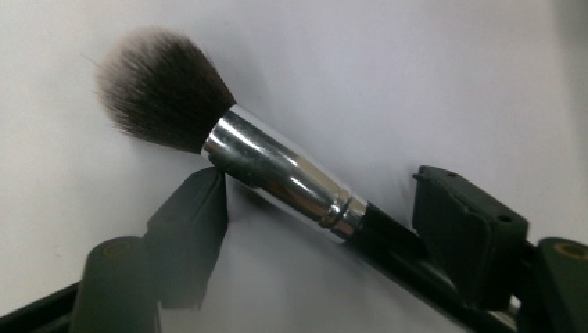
[request] For this image, determine the depth of the makeup brush near <278, 171>. Give it in centimetres.
[reply] 8.9 centimetres
